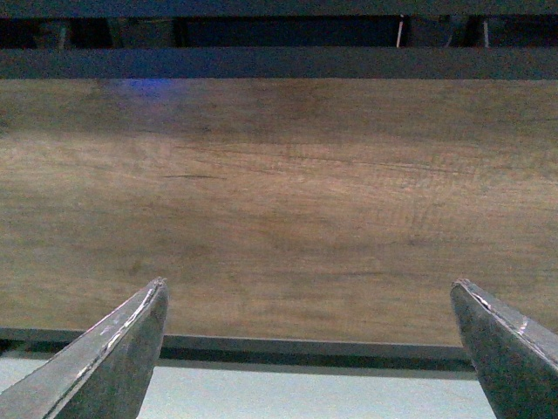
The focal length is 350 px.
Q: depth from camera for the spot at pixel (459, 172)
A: Roughly 39.2 centimeters.
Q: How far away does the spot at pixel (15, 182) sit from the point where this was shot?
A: Roughly 43.4 centimeters.
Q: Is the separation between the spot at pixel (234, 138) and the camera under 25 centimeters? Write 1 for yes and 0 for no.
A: 0
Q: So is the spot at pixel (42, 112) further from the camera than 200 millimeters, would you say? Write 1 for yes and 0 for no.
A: 1
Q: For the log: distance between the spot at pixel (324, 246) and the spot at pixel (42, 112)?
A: Roughly 36.9 centimeters.
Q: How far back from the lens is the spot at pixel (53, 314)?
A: Roughly 54.0 centimeters.
